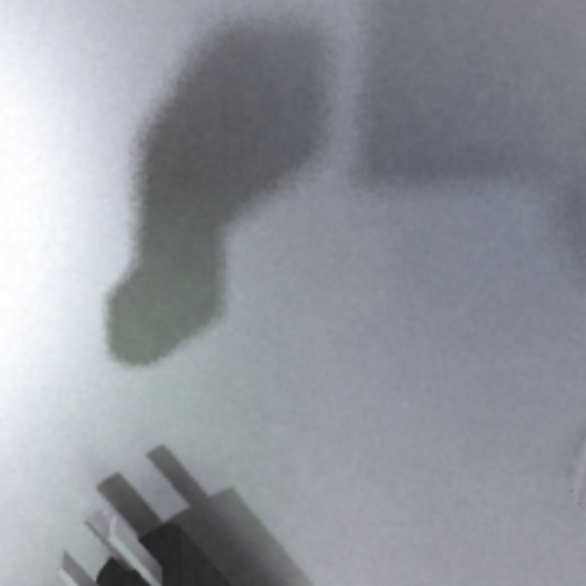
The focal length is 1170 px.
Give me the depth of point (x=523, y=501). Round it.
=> 25 cm
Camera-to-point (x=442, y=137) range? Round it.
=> 22 cm
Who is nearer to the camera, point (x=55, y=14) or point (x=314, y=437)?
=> point (x=55, y=14)
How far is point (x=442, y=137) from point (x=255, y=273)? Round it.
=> 4 cm
